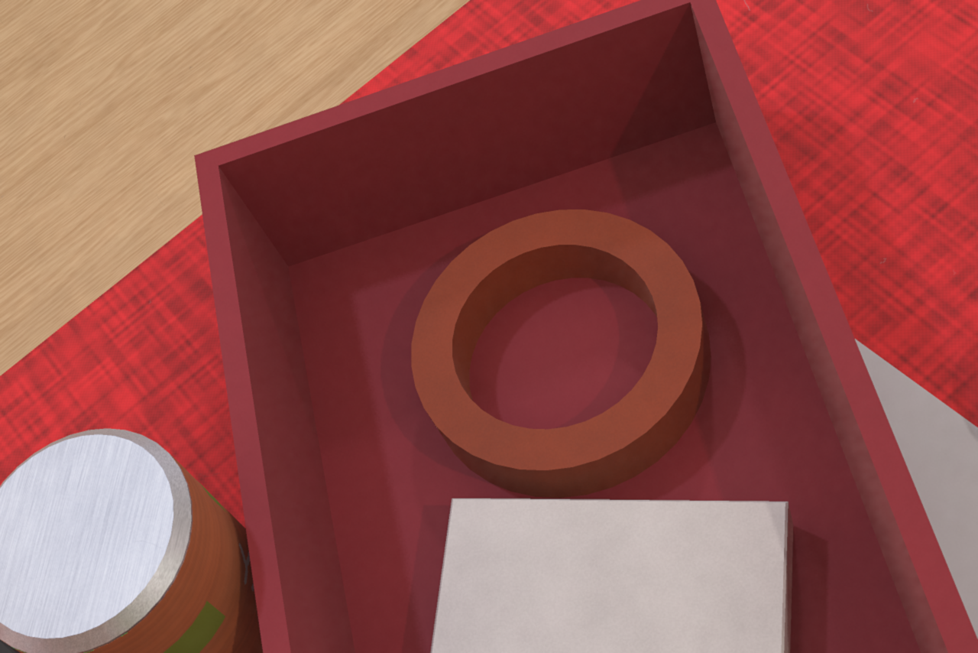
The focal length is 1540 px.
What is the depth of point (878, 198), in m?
0.581
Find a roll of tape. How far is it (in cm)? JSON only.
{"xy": [528, 267], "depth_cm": 58.4}
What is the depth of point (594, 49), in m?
0.562
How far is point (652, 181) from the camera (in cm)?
60.6
